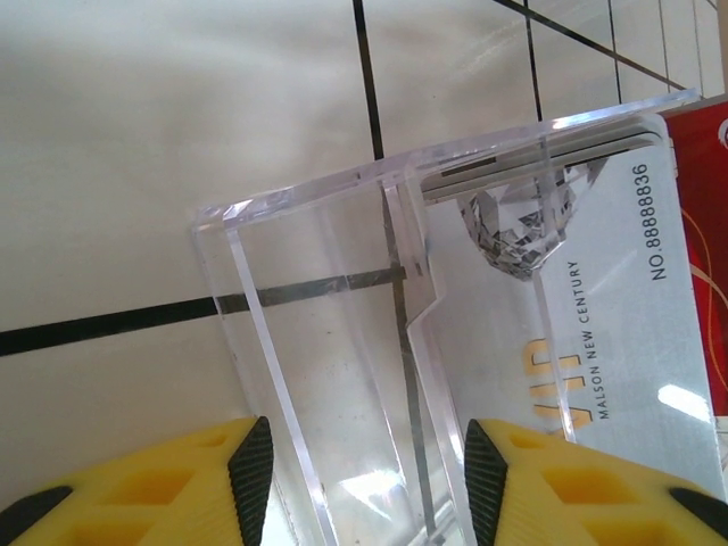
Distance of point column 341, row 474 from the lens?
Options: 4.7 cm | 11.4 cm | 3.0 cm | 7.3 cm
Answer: 11.4 cm
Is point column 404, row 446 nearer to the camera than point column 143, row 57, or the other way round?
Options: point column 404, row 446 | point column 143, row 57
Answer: point column 143, row 57
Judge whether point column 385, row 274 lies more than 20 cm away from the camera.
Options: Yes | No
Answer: No
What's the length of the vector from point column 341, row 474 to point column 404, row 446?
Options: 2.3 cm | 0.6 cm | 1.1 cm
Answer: 2.3 cm
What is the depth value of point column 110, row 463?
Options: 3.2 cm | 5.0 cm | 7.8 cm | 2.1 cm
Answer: 7.8 cm
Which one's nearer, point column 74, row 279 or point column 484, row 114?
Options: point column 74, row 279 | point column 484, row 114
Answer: point column 74, row 279
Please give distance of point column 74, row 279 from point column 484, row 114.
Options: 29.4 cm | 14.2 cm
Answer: 14.2 cm
